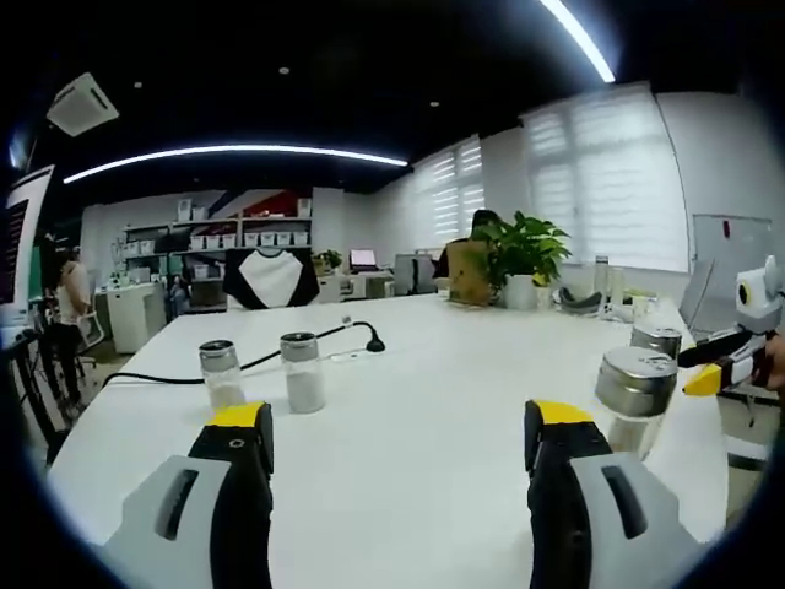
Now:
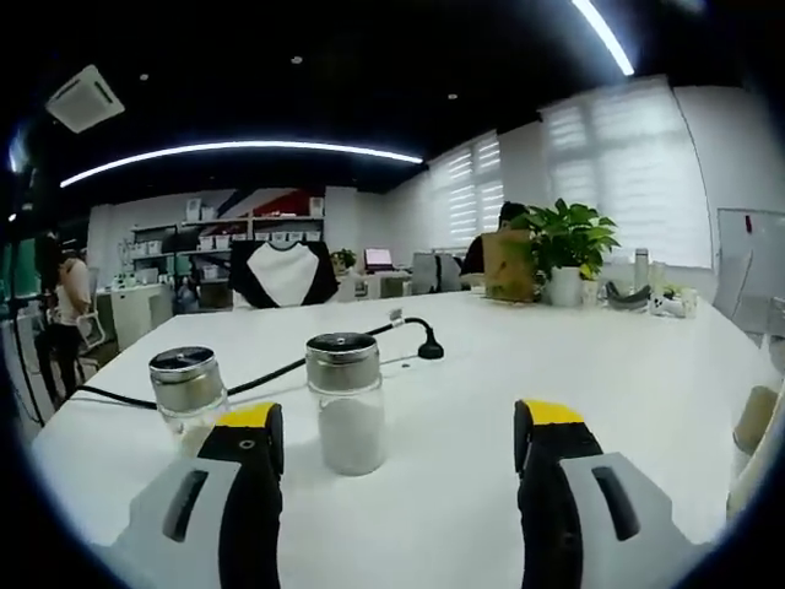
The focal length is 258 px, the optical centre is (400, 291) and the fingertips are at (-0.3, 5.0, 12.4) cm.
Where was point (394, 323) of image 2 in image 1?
[346, 325]
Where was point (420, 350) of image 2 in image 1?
[367, 345]
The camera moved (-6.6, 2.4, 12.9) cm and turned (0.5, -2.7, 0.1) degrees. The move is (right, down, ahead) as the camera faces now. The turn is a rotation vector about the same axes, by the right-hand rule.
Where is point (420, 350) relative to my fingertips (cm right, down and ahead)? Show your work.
Same point in image 1: (367, 345)
Lens distortion: small
Without the rotation = (367, 345) rotated by (-0.5, 2.7, -0.1) degrees = (379, 347)
Shift in x = 379 − 420 = -41 px
Pixels from centre = 379 − 400 = -21 px
Depth = (focal length × move right − pixels from centre × move ahead) ÷ shift = (258 × (-6.6) − (-21) × 12.9) ÷ (-41) = (-1702.8 − (-270.9)) ÷ (-41) = -1431.9 ÷ (-41) = 34.9 cm
Right of the camera = (x − centre x) × depth ÷ focal length = (420 − 400) × 34.9 ÷ 258 = 2.7 cm
Down from the camera = (y − centre y) × depth ÷ focal length = (350 − 291) × 34.9 ÷ 258 = 8.0 cm
Offset = (right, down, depth) − fingertips = (2.7, 8.0, 34.9) − (-0.3, 5.0, 12.4) = (3.0, 3.0, 22.5) cm
If I closed now, would that point be between the fingertips? no
